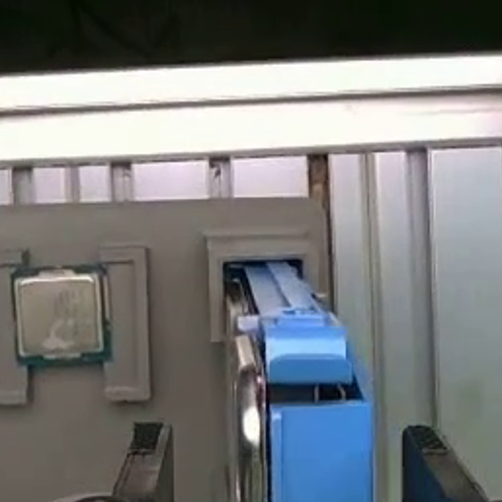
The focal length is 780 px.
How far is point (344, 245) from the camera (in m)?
0.315
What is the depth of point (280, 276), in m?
0.240
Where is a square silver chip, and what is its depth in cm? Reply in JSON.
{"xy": [57, 301], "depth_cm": 29.3}
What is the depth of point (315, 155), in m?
0.316
